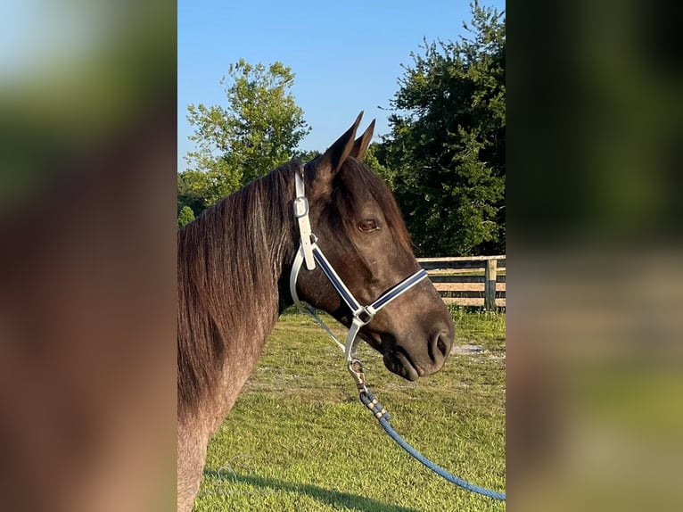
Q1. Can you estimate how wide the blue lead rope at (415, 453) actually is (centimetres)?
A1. About 2 cm.

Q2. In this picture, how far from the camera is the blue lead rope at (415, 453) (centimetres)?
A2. About 159 cm.

